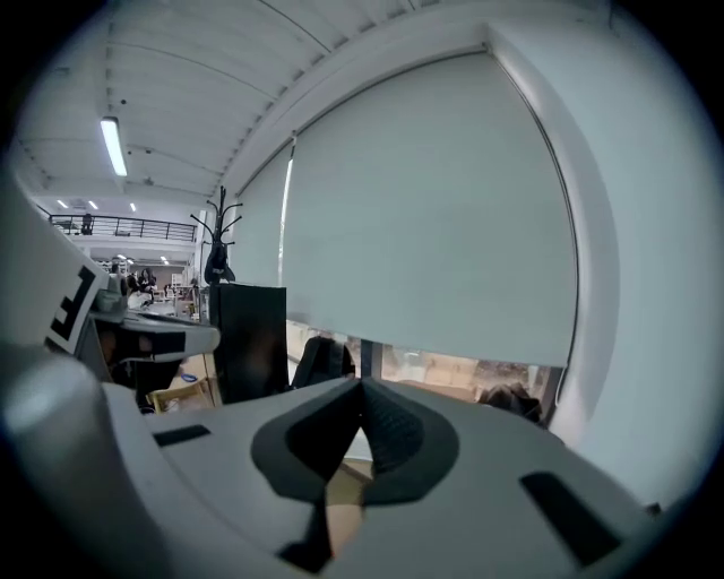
What is the range offset of pixel (223,274) behind pixel (487,196)? Roughly is fine. Spell it out. Answer: Four hundred millimetres
Does pixel (399,138) sit beyond the 500 millimetres mark from the camera? Answer yes or no. Answer: Yes
hey which is further back, pixel (238,310) or pixel (282,212) Answer: Pixel (282,212)
Guess how far pixel (417,148) is from the lens. Roughly is fine. Spell it out. Answer: Six hundred eighty-one millimetres
What distance separates pixel (238,310) from pixel (398,198)? Roughly is fine. Spell it out. Answer: Nine hundred one millimetres
